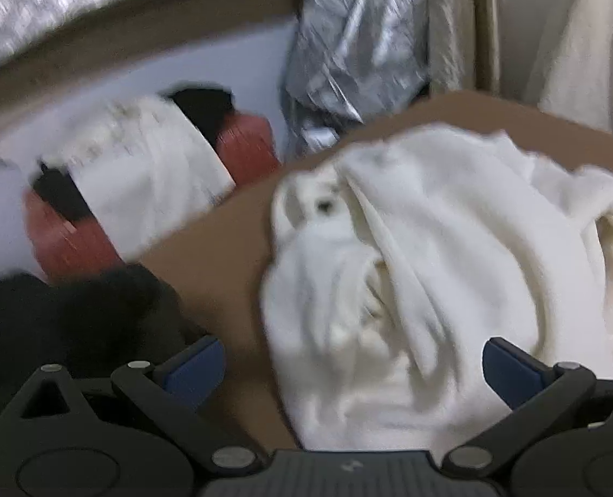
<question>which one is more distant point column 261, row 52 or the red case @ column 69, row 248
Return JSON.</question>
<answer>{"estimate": "point column 261, row 52"}</answer>
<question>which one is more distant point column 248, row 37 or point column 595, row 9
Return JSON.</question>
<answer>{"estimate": "point column 248, row 37"}</answer>
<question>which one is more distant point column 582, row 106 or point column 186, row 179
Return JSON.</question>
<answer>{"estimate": "point column 582, row 106"}</answer>
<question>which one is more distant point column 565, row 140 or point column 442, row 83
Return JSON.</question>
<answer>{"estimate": "point column 442, row 83"}</answer>
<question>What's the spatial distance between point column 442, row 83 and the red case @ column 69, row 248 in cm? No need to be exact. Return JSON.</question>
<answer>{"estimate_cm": 114}</answer>
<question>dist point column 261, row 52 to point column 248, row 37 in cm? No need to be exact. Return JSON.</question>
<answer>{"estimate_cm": 6}</answer>
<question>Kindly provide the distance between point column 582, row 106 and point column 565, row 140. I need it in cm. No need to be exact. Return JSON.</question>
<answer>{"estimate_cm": 32}</answer>
